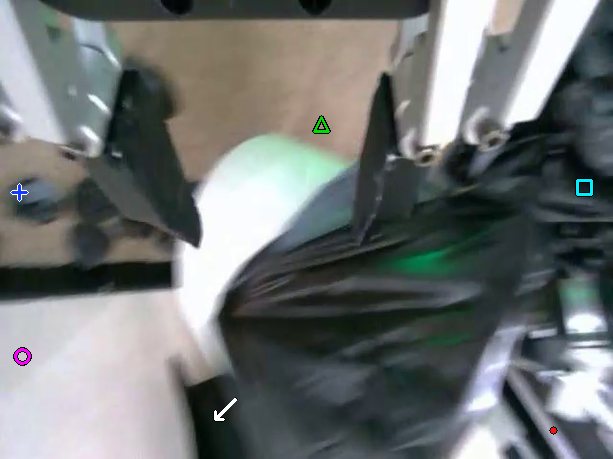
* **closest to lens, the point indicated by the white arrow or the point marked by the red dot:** The point indicated by the white arrow.
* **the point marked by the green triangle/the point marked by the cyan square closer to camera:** The point marked by the green triangle.
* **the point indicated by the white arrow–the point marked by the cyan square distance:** 96 cm.
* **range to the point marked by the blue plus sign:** 42 cm.
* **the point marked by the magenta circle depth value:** 43 cm.
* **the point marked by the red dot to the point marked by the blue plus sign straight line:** 144 cm.
